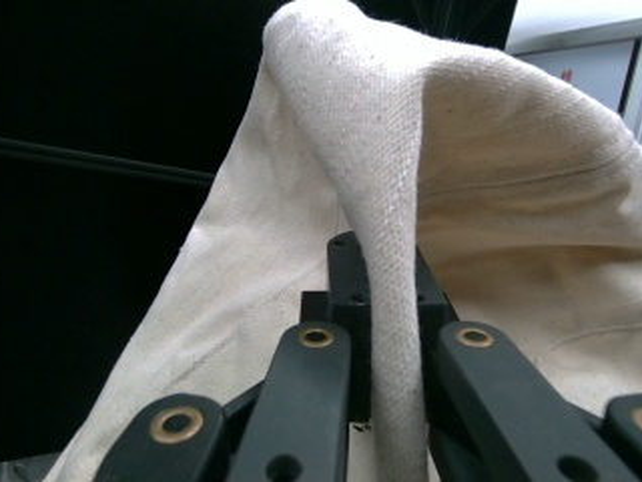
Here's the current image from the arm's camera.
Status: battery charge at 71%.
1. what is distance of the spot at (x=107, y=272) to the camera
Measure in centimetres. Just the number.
110.2
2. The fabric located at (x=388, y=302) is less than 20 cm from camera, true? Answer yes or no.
yes
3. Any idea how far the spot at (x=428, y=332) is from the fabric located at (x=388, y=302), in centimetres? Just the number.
1.0
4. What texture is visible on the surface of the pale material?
A coarse woven texture
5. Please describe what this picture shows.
A black mechanical gripper holds a fold of cream-coloured cloth in front of a largely dark background.
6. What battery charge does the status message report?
The reported battery charge is 71%.
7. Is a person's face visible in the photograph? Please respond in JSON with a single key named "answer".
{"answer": "no"}
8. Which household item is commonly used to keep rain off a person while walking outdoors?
An umbrella
